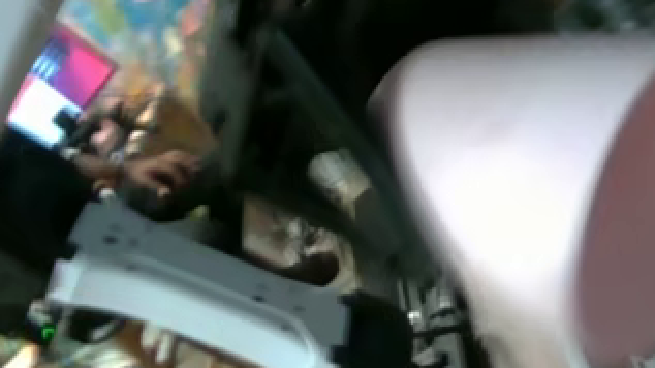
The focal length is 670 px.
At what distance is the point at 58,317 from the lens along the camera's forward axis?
1.607 metres

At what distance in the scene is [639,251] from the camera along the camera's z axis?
0.136 metres

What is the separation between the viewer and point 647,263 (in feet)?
0.453

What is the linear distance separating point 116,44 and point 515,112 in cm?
235.1

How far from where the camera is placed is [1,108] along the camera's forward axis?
347 millimetres

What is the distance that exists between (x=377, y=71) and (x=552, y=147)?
7.0 cm

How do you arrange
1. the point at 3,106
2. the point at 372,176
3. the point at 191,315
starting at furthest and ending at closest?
the point at 191,315 → the point at 3,106 → the point at 372,176

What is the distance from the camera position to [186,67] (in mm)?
2379

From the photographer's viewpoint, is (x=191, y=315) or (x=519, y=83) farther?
(x=191, y=315)

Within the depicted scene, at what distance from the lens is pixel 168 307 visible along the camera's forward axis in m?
0.447

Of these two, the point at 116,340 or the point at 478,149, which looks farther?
the point at 116,340

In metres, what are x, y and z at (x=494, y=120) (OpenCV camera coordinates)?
(0.037, -0.014, 0.148)

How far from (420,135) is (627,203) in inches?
2.05

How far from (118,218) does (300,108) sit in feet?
0.976

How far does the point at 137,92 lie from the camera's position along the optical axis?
245.2 cm

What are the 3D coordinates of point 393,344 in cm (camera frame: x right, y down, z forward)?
(4.9, 11.7, 48.2)

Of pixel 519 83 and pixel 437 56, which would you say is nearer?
pixel 519 83

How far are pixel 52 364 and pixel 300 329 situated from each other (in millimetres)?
1270

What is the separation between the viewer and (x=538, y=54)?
154mm

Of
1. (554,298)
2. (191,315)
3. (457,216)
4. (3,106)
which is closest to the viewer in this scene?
(554,298)

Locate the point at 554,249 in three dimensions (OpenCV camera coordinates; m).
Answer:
(0.045, 0.013, 0.129)

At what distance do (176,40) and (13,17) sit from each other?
6.834ft

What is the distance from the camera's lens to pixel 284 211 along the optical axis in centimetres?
20.2
